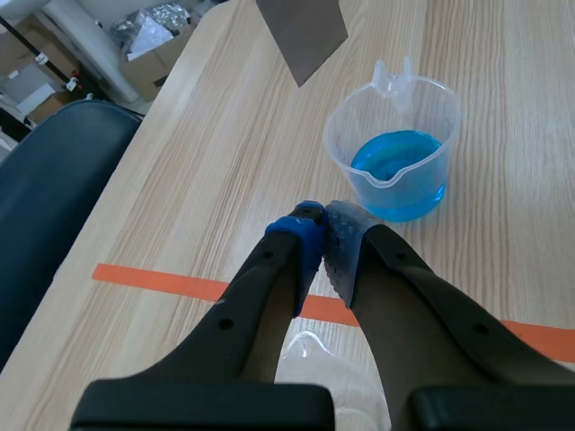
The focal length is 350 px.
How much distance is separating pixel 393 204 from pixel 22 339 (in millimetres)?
426

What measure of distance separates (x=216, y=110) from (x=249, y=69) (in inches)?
3.23

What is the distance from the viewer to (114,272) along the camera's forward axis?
0.393 meters

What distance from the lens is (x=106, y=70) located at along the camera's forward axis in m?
2.008

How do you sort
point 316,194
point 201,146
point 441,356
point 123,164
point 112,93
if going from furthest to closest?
point 112,93
point 123,164
point 201,146
point 316,194
point 441,356

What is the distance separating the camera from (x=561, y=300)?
229 millimetres

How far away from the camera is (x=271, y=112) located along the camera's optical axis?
1.428ft

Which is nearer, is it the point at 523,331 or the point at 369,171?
the point at 523,331

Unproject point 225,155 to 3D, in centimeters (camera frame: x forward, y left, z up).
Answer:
(42.7, 7.9, 8.0)

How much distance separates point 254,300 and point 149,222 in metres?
0.377

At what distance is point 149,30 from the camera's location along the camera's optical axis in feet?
6.422

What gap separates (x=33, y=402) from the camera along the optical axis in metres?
0.344

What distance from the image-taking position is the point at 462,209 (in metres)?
0.284

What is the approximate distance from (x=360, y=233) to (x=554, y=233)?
22.5cm

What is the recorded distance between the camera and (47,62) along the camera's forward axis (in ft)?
5.712

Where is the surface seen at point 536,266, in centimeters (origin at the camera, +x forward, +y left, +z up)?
(24.4, -17.2, -3.1)

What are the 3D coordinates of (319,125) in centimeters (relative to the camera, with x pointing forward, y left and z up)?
(39.4, -3.2, 10.8)

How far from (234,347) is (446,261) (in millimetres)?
243

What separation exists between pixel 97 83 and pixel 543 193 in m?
2.410

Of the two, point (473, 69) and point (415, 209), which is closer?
point (415, 209)

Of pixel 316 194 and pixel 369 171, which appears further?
pixel 316 194

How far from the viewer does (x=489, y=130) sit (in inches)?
12.26

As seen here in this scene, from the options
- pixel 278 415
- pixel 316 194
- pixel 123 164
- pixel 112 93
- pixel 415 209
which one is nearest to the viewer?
pixel 278 415
